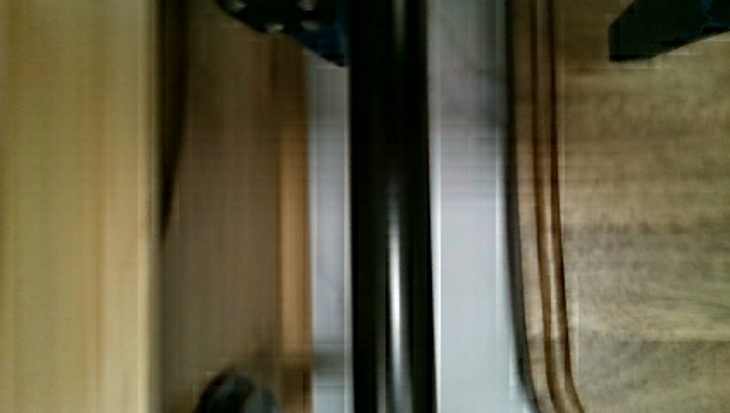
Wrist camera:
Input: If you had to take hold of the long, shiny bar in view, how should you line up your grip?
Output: Place one finger on each side of the bar and close firmly across its narrow width.
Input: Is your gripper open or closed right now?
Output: It looks open.
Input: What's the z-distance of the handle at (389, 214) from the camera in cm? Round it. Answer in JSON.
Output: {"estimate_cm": 13}
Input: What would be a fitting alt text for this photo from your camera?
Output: A blurry close-up of a glossy black bar running from top to bottom in front of pale and wood-toned surfaces.
